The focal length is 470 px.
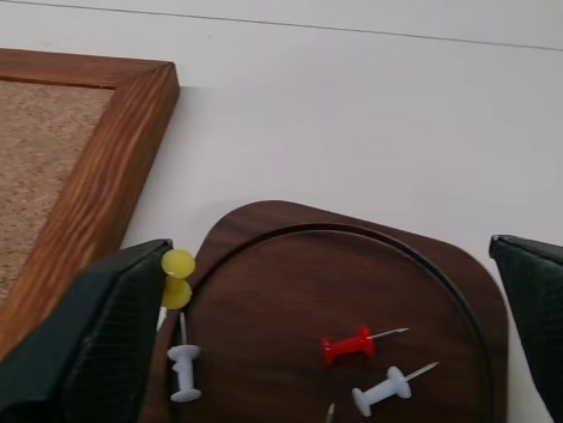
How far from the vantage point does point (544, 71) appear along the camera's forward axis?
22.1 cm

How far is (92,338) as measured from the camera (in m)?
0.064

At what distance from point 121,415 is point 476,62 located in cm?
21.8

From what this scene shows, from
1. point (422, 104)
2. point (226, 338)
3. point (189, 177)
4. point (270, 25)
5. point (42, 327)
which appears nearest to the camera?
point (42, 327)

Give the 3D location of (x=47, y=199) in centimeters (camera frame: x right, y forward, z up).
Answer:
(-7.6, 15.3, 0.4)

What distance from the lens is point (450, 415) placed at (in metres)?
0.115

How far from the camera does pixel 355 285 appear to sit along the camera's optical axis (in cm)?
13.7

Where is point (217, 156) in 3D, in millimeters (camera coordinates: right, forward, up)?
(-24, 181, 21)

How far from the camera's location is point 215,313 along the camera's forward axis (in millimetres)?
132

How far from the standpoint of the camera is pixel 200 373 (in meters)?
0.122

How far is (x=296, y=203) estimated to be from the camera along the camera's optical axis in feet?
0.505

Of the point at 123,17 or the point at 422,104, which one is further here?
the point at 123,17

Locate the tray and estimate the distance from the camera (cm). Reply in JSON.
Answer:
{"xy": [266, 253], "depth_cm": 14.3}

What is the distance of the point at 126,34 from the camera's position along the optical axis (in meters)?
0.232

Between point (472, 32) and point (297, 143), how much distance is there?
124mm

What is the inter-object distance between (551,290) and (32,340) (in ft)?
0.268

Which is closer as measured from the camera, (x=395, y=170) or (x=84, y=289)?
(x=84, y=289)

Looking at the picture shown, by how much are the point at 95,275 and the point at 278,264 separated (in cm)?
7.1
